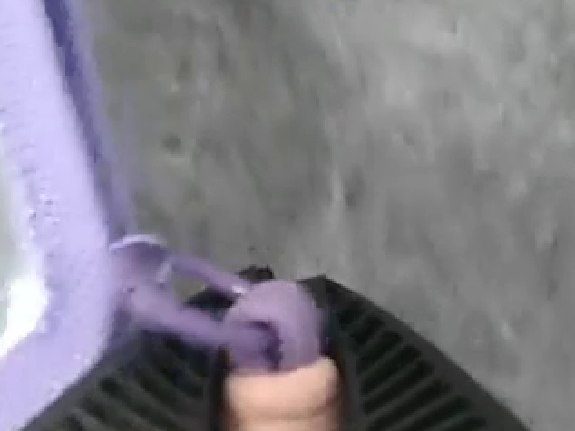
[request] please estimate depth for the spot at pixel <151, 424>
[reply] 3.7 inches or so.
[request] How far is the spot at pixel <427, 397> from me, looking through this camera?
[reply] Looks like 4.0 inches.
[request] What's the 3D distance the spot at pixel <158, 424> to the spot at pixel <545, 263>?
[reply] My estimate is 3.8 inches.
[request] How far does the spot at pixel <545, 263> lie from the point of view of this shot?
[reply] The depth is 6.4 inches.
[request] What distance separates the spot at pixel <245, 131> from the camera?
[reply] 6.4 inches.
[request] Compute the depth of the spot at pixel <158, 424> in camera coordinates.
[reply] The spot at pixel <158, 424> sits about 3.8 inches away.
